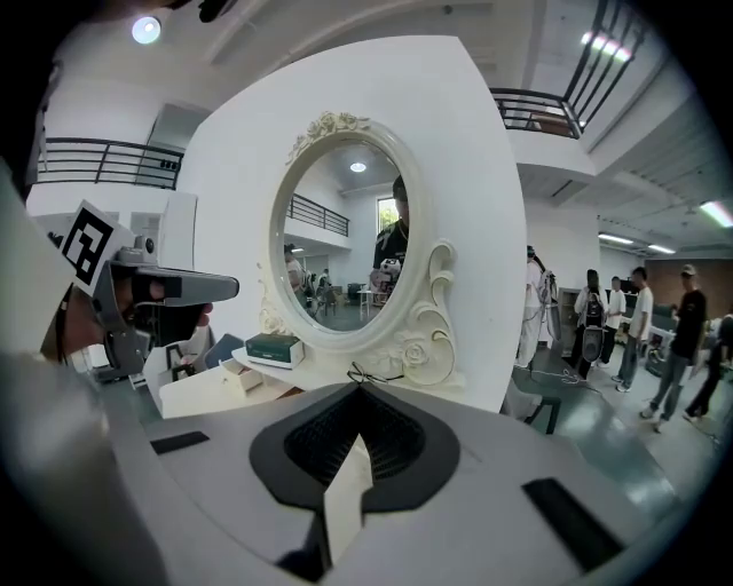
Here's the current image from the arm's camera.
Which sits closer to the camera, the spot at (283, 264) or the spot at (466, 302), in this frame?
the spot at (466, 302)
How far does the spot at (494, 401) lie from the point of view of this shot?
32.6 cm
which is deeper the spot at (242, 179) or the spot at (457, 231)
the spot at (242, 179)
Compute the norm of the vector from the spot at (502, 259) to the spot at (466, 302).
12.0 cm
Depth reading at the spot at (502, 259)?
29.9 cm
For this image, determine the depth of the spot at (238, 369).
50.9 cm
